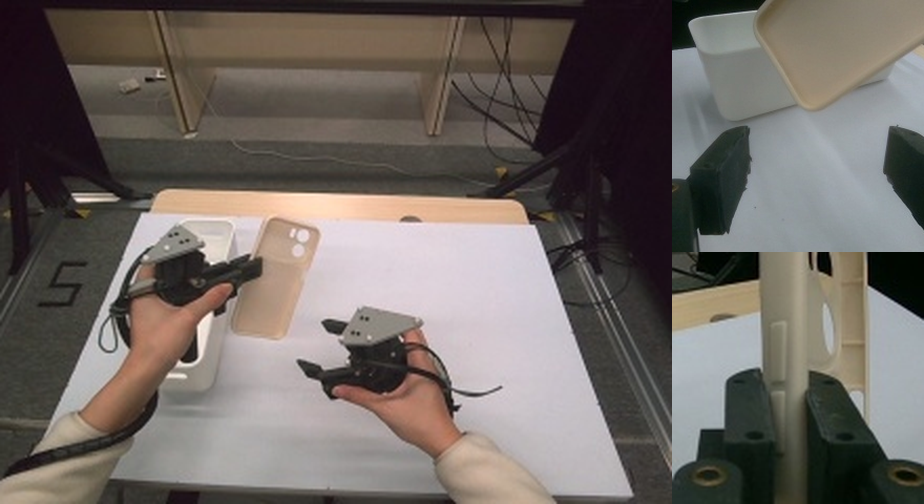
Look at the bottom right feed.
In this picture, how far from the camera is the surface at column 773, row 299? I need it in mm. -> Somewhere near 106 millimetres.
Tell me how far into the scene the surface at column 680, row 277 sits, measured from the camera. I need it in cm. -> I'd say 181.1 centimetres.
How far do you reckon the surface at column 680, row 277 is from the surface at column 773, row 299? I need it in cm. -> Straight line: 182.1 centimetres.
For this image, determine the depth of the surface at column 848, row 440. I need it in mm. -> About 83 millimetres from the camera.
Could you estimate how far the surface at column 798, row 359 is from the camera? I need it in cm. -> 10.3 centimetres.
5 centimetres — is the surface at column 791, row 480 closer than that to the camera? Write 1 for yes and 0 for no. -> 0
